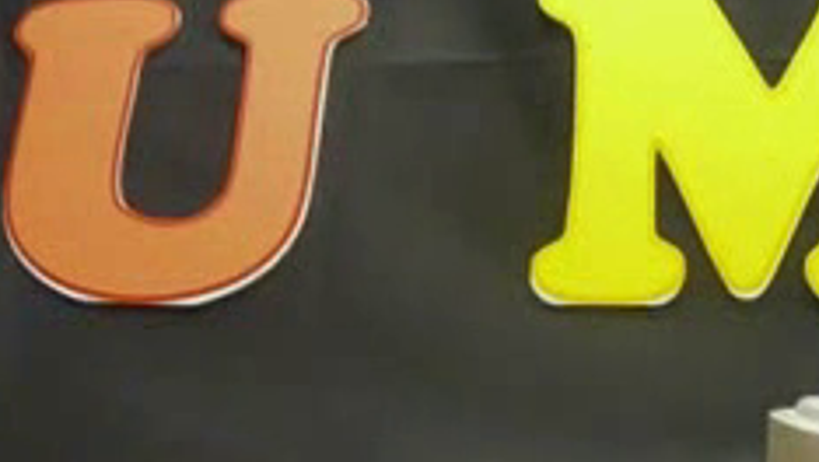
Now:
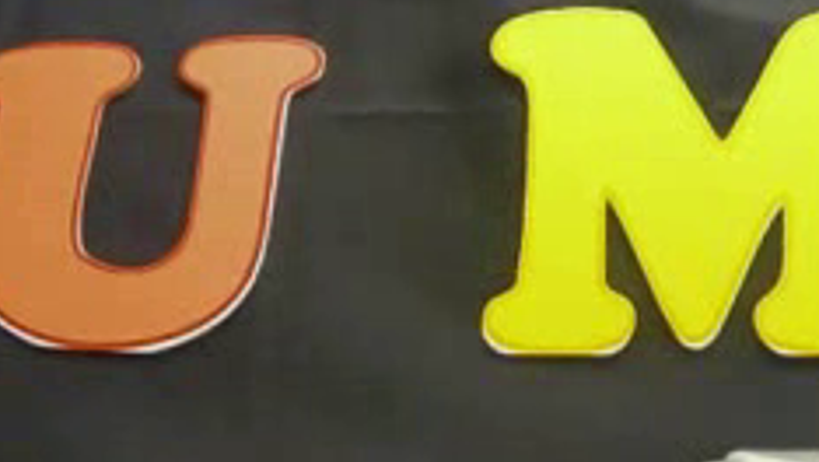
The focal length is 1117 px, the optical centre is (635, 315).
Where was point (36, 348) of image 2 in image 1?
[77, 303]
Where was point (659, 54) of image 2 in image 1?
[709, 2]
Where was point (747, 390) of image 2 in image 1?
[799, 341]
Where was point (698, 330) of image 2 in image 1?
[749, 281]
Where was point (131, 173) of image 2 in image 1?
[172, 125]
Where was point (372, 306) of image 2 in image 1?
[418, 257]
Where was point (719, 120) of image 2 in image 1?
[769, 69]
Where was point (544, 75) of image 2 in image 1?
[592, 24]
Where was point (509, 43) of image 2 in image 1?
out of view
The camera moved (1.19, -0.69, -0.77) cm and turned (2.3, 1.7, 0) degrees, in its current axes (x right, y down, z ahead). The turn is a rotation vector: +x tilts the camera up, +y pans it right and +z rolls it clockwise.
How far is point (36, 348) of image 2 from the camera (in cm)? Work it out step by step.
Same point in image 1: (77, 303)
Lens distortion: too large to triangulate
Estimated depth ≈ 75.6 cm
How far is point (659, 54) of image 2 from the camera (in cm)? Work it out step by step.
Same point in image 1: (709, 2)
Lens distortion: too large to triangulate
Estimated depth ≈ 80.3 cm
